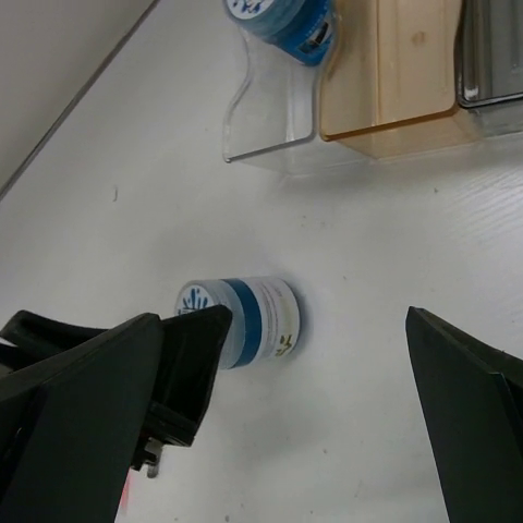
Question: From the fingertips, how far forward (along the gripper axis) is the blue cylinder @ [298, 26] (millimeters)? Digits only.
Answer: 214

